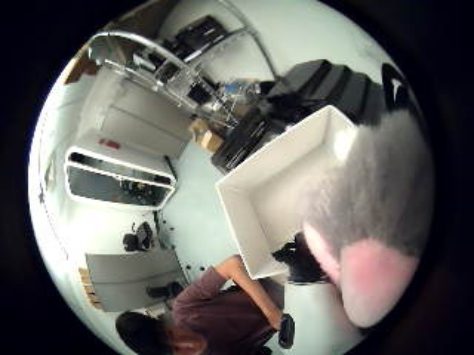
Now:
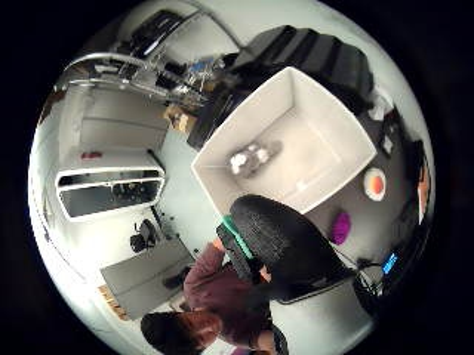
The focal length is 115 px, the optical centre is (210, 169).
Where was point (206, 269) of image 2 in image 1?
[202, 294]
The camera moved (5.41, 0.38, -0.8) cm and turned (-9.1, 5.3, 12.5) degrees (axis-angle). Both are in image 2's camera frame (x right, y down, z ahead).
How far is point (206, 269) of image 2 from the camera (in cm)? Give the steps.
Same point in image 1: (202, 294)
Lens distortion: too large to triangulate
Depth by eye ≈ 40.3 cm
